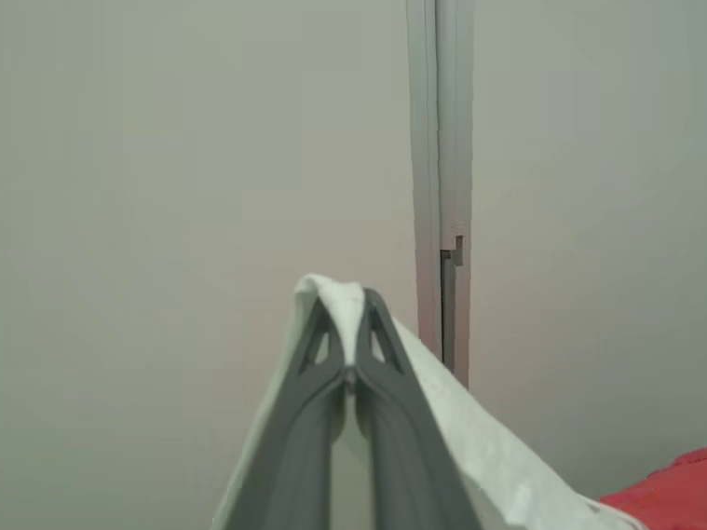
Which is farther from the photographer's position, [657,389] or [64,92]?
[657,389]

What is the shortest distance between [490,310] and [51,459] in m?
0.483

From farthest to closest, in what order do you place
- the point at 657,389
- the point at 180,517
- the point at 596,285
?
the point at 657,389, the point at 596,285, the point at 180,517

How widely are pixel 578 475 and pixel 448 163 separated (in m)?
0.481

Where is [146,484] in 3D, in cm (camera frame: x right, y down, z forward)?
(-21.5, 22.9, 46.5)

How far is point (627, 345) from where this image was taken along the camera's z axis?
57.7 centimetres

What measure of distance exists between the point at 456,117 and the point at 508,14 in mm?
112

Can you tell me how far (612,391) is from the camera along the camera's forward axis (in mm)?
592

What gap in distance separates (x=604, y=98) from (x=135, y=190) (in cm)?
48.5

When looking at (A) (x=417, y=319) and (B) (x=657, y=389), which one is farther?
(B) (x=657, y=389)

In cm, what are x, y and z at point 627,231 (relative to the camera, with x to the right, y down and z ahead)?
(32.7, -4.0, 53.4)

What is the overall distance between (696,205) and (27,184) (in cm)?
71.8

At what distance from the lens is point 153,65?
38.5 centimetres

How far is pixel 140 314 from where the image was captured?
0.424 m

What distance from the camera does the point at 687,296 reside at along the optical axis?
0.579m

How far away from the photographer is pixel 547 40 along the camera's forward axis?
45.9cm

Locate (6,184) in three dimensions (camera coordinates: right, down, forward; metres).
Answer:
(-0.291, -0.067, 0.376)

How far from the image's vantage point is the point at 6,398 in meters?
0.414

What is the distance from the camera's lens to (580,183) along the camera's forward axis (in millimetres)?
505

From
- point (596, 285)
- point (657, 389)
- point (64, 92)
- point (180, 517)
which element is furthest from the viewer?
point (657, 389)

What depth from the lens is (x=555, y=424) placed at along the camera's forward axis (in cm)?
58.6

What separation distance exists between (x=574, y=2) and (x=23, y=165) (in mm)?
539

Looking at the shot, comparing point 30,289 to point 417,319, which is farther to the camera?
point 417,319
